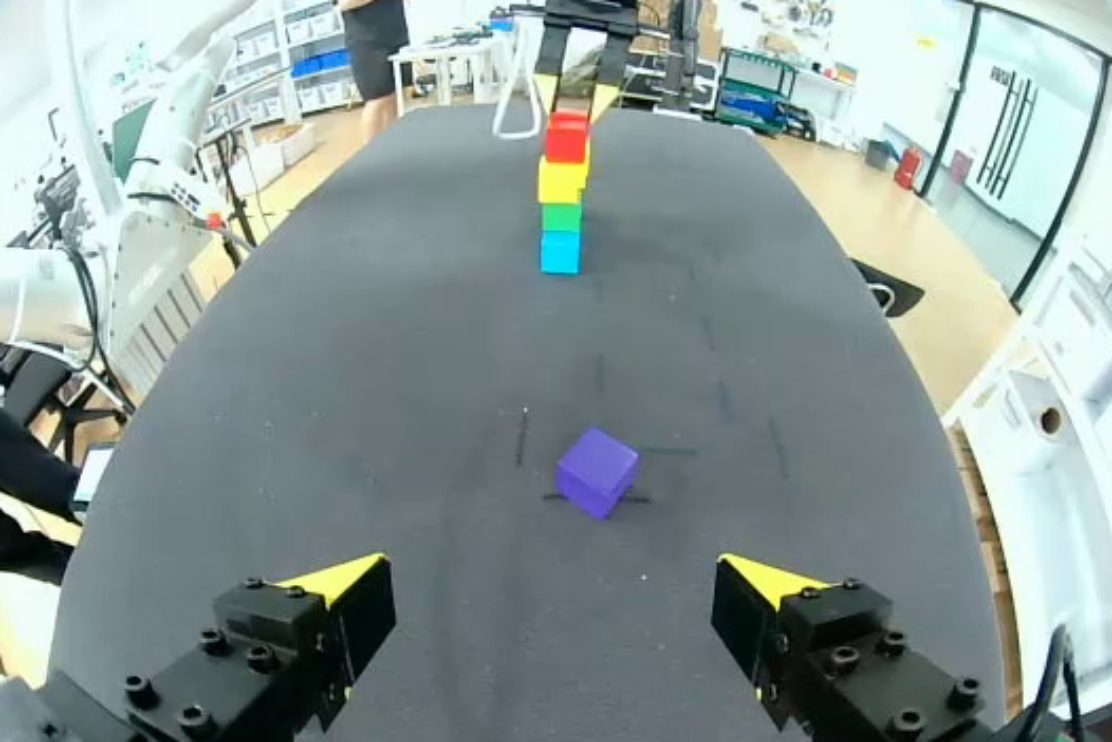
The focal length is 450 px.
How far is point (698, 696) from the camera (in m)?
0.171
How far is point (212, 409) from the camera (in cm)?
26.1
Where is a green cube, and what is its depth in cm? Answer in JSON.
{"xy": [559, 218], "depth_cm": 33.0}
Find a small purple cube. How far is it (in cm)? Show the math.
Location: (595, 472)
Opposite edges: (575, 501), (616, 442)
Apparent size = √((616 - 575)² + (501 - 442)²) = 72 px
True size ≈ 3.6 cm
Distance = focal length × true size / apparent size = 450 × 3.6 / 72 = 22.5 cm
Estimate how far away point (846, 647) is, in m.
0.057
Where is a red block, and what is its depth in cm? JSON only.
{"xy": [567, 130], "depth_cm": 28.5}
